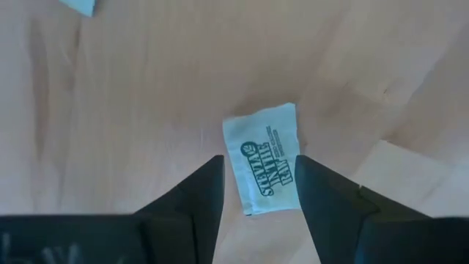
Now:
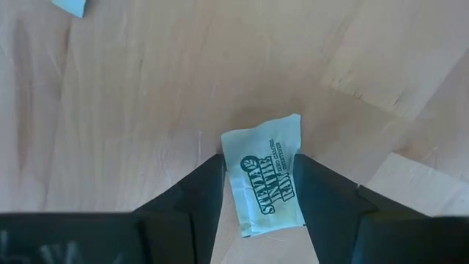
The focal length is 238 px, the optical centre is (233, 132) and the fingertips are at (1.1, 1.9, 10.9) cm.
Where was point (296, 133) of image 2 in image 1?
[291, 121]
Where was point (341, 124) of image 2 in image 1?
[332, 113]
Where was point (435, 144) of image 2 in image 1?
[420, 133]
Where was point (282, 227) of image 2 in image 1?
[281, 209]
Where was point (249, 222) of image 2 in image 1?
[250, 202]
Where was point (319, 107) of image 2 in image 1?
[312, 97]
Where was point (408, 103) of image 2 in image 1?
[395, 93]
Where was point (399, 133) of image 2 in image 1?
[386, 122]
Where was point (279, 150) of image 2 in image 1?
[276, 137]
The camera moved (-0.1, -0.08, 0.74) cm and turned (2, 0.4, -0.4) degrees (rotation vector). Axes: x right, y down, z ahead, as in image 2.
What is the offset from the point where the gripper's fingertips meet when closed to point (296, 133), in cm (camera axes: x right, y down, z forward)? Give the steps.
Match in image 1: (291, 121)
Lens distortion: small
Without the rotation = (291, 121) rotated by (-2, -0.4, 0.4) degrees = (289, 130)
Shift in x = 289 - 296 = -7 px, too small to triangulate
Depth ≈ 9.4 cm
Right of the camera = (x - centre x) * depth / focal length = (296 - 233) * 9.4 / 238 = 2.5 cm
Down from the camera = (y - centre y) * depth / focal length = (133 - 132) * 9.4 / 238 = 0.0 cm
Offset = (right, down, depth) - fingertips = (2.5, 0.0, 9.4) - (1.1, 1.9, 10.9) = (1.4, -1.9, -1.5) cm
Between the fingers? no
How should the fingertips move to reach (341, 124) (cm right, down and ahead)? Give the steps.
Match in image 1: (332, 113)
Lens distortion: small
Without the rotation = (332, 113) rotated by (-2, -0.4, 0.4) degrees = (330, 122)
Shift in x = 330 - 341 = -11 px
Pixels from centre = 330 - 233 = 97 px
Depth = (focal length * move right - pixels from centre * move ahead) / shift = (238 * (-0.1) - 97 * 0.74) / (-11) = (-23.8 - 71.78) / (-11) = -95.58 / (-11) = 8.7 cm
Right of the camera = (x - centre x) * depth / focal length = (341 - 233) * 8.7 / 238 = 3.9 cm
Down from the camera = (y - centre y) * depth / focal length = (124 - 132) * 8.7 / 238 = -0.3 cm
Offset = (right, down, depth) - fingertips = (3.9, -0.3, 8.7) - (1.1, 1.9, 10.9) = (2.8, -2.2, -2.2) cm
Between the fingers? no
